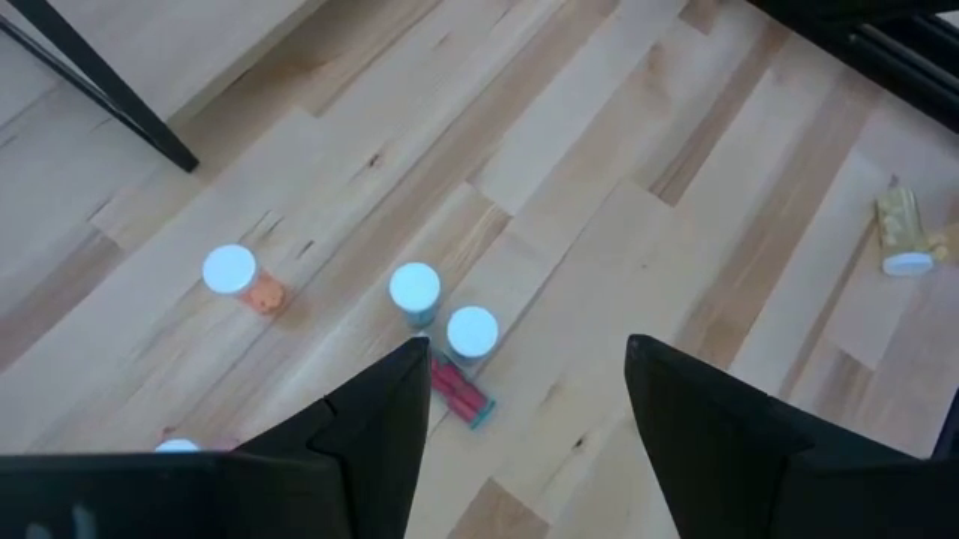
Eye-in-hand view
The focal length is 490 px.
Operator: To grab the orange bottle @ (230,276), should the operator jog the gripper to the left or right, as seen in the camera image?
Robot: left
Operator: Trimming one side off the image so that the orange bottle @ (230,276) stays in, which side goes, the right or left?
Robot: right
